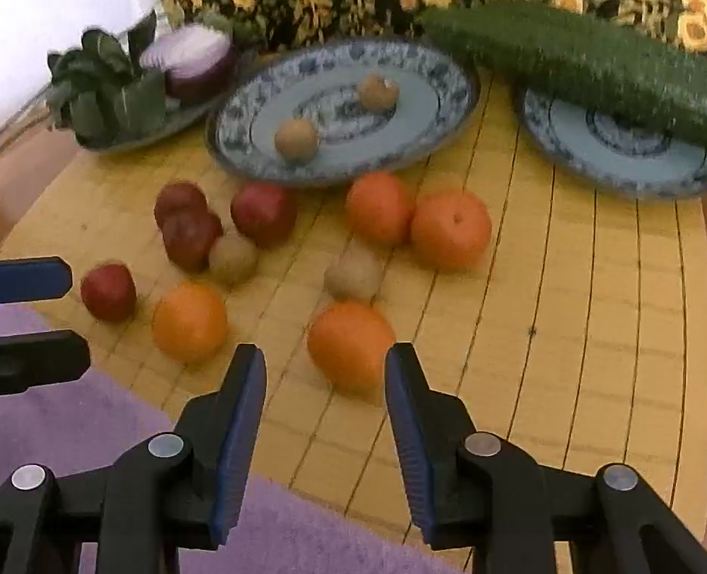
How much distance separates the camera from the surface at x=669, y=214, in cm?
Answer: 19.6 cm
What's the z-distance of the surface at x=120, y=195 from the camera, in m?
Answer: 0.293 m
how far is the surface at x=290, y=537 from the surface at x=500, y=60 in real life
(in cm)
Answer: 25.8 cm
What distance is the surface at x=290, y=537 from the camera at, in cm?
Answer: 14.5 cm
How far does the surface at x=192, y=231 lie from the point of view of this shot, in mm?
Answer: 216 mm
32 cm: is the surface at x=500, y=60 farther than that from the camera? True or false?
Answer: false
